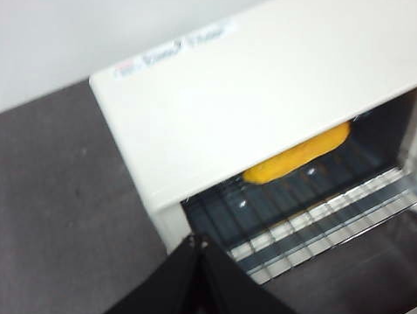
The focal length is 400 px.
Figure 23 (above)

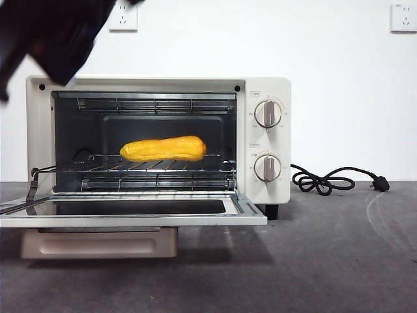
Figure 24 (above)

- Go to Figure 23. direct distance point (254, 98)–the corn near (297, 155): 6.6 centimeters
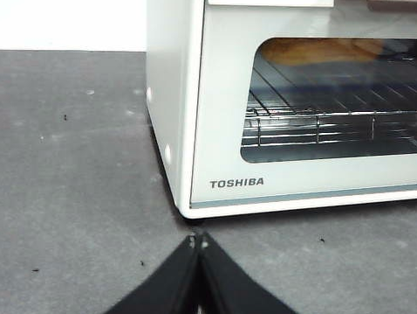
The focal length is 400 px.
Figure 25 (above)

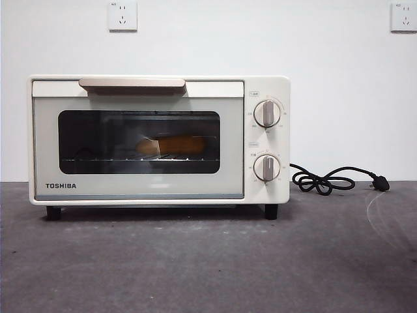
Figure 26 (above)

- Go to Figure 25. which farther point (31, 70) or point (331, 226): Point (31, 70)
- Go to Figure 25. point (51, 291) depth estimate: 25.5 centimeters
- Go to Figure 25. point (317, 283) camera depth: 28.1 centimeters
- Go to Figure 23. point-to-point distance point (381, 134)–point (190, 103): 21.2 centimeters
